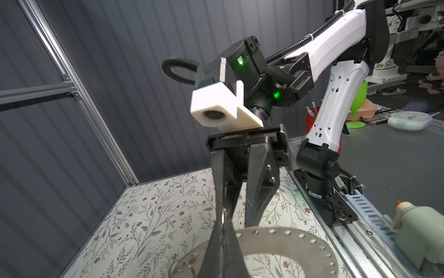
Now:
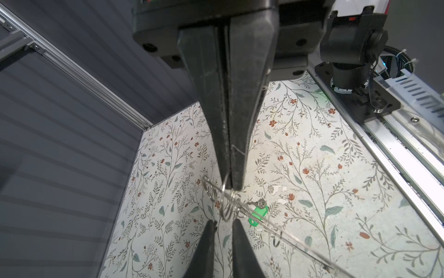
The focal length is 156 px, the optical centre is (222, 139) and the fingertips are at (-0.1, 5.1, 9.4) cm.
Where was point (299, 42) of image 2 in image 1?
[278, 158]
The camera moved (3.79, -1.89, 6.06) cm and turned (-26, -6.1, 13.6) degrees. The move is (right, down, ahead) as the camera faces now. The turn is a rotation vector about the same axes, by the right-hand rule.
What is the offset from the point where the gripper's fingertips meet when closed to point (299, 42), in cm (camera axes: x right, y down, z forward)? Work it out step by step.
Match in image 1: (278, 158)
Lens distortion: small, but non-square pixels can throw off triangulation
Depth by eye ≈ 9.4 cm
Right of the camera ≈ 4.7 cm
Down from the camera ≈ -5.5 cm
Offset = (right, down, depth) - fingertips = (4.7, -5.5, 9.4) - (-0.1, 5.1, 9.4) = (4.8, -10.6, 0.0) cm
Would closing now pinch that exact spot? no
